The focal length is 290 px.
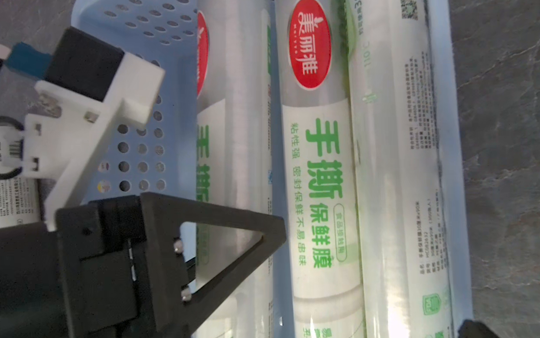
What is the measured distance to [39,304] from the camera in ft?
0.431

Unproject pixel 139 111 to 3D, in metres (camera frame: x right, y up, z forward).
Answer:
(-0.061, 0.026, 0.156)

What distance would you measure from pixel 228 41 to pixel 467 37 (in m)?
0.148

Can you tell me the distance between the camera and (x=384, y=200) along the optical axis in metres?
0.147

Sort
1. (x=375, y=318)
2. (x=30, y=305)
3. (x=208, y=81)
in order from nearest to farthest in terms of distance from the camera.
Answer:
(x=30, y=305) → (x=375, y=318) → (x=208, y=81)

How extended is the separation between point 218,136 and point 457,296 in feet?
0.495

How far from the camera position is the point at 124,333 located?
0.399 feet

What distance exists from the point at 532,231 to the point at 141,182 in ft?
0.939

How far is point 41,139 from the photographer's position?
0.176 meters

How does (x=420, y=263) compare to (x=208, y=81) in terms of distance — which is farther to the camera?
(x=208, y=81)

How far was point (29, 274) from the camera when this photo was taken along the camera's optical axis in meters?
0.134

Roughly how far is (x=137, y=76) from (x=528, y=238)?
0.225 meters

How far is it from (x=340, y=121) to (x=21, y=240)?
0.512ft

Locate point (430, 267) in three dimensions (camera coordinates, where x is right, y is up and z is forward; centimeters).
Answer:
(8.0, -4.6, 13.3)

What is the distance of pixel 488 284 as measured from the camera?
0.505 feet

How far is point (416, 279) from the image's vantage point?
13.5cm

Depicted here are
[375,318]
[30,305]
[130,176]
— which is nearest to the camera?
[30,305]

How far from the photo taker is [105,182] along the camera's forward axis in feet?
0.805

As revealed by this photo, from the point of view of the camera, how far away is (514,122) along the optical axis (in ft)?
0.491

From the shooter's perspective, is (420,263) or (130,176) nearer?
(420,263)

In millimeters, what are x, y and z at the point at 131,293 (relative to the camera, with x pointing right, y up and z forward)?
(-51, -45, 121)

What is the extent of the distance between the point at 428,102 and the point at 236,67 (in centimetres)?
11.2

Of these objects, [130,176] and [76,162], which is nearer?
[76,162]
